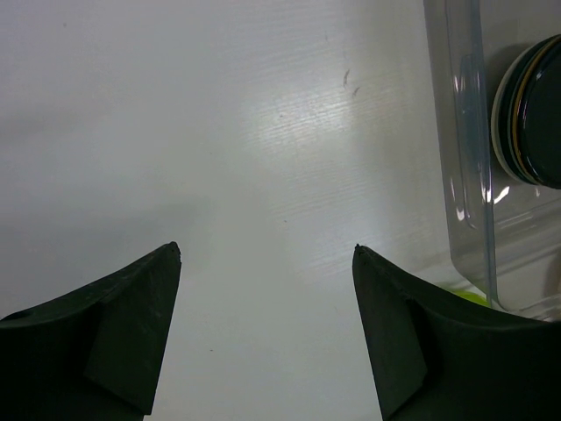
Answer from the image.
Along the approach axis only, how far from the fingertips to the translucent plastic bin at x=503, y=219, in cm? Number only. 17.0
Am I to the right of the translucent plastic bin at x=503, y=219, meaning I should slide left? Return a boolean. false
